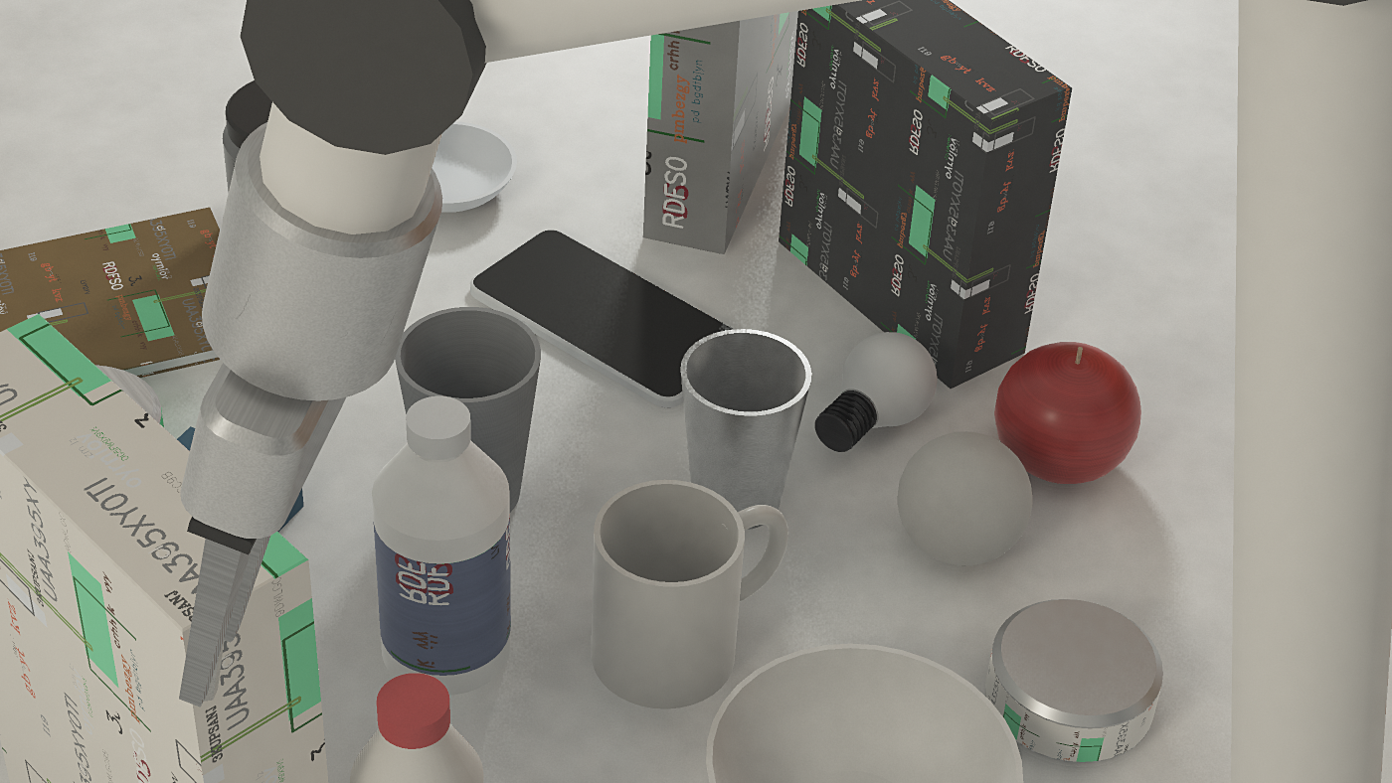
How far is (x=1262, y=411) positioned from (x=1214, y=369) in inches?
30.15

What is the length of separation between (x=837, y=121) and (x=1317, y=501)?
74.0 centimetres

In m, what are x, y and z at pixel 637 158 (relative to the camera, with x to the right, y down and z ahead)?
(-0.037, -0.149, 1.552)

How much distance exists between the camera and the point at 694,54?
4.567 ft

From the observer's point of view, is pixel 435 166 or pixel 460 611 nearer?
pixel 460 611

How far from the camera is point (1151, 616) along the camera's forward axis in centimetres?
127.1

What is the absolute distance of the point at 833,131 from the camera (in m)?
1.398

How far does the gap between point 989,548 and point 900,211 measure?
0.220 m

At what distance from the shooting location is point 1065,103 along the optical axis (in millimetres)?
1304

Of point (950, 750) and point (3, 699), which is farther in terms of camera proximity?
point (950, 750)

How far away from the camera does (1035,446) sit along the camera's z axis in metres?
1.305

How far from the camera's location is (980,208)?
131.2 centimetres

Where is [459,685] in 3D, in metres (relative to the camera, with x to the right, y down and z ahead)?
(-0.118, 0.146, 1.206)

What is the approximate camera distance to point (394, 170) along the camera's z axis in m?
0.669

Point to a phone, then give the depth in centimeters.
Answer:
(598, 313), 142.3 centimeters

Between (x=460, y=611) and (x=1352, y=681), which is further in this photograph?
(x=460, y=611)

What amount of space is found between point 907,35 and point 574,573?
34.7 centimetres

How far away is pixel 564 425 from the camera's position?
136.1 cm

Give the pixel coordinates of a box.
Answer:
[923,174]
